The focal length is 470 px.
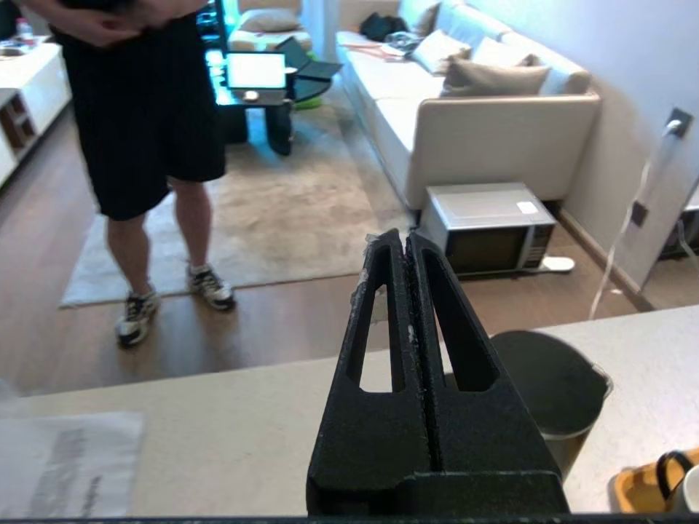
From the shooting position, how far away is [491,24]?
9.012 ft

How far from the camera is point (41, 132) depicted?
3.022m

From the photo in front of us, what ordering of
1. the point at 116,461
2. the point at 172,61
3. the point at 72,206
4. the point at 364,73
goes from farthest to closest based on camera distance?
the point at 364,73 → the point at 72,206 → the point at 172,61 → the point at 116,461

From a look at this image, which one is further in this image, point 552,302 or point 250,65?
point 250,65

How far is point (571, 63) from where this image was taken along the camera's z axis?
2138mm

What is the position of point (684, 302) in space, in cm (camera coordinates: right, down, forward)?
(140.3, 16.9, 191.4)

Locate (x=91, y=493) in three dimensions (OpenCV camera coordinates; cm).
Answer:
(-28.8, 25.9, 52.2)

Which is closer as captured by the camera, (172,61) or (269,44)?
(172,61)

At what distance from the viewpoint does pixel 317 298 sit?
2.016m

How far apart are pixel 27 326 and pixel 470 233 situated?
1835 mm

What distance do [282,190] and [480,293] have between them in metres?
1.326

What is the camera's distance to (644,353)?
0.685 m

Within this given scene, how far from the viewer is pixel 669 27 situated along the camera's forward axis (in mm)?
1675

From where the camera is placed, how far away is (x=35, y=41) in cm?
345.7

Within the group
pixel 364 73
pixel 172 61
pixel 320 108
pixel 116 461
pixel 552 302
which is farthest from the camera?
pixel 320 108

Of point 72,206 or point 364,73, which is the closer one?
point 72,206

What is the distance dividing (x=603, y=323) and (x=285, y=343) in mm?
1283

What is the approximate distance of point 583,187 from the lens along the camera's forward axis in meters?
2.240

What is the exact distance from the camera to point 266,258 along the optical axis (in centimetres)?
223.6

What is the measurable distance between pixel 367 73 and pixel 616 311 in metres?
2.097

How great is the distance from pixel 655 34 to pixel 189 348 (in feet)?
6.982

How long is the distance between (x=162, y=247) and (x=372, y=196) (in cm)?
115.3

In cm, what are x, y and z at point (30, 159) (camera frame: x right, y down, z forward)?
(-203.7, -65.4, 303.2)
